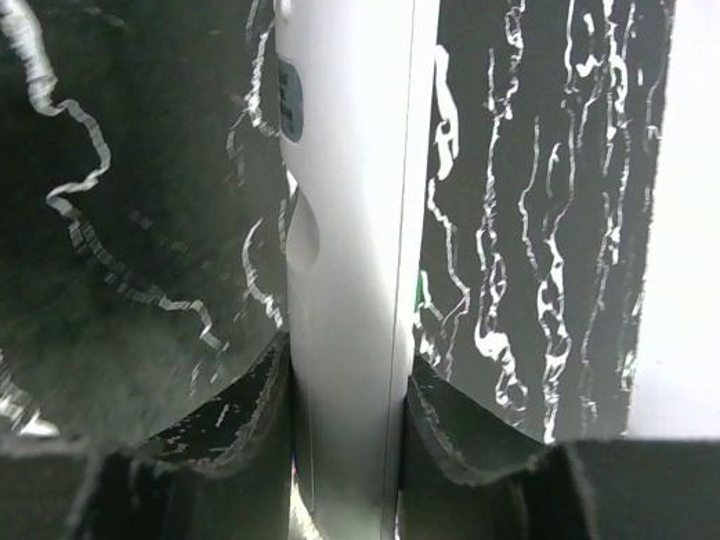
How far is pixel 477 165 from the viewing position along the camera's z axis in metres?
0.245

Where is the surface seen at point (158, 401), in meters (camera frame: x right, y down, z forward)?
(-0.065, 0.042, 0.172)

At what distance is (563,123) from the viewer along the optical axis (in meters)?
0.281

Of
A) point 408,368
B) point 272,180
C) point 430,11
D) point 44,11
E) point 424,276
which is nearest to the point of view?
point 430,11

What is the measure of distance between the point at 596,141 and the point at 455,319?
13.7 cm

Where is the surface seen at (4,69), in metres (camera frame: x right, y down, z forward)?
(-0.083, -0.047, 0.125)

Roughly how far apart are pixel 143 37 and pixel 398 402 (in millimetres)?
116

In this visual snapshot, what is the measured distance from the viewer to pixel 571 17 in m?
0.262

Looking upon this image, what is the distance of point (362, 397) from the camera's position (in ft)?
0.329

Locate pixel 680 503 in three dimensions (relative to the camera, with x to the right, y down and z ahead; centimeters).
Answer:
(1.9, 1.4, 3.2)

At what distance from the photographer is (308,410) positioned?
0.108m

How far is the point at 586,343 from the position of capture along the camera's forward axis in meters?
0.364

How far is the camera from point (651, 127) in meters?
0.346

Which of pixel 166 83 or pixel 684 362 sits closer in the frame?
pixel 166 83

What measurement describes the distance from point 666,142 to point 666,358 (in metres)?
0.204

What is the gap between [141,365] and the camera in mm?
165

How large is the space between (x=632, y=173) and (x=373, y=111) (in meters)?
0.321

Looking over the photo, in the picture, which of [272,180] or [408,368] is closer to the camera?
[408,368]

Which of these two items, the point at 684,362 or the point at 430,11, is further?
the point at 684,362

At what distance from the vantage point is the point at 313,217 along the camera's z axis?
0.087 m

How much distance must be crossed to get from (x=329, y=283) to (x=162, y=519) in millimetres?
50

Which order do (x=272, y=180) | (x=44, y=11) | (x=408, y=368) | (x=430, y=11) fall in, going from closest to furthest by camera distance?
(x=430, y=11) < (x=408, y=368) < (x=44, y=11) < (x=272, y=180)

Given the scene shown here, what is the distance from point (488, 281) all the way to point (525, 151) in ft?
0.216
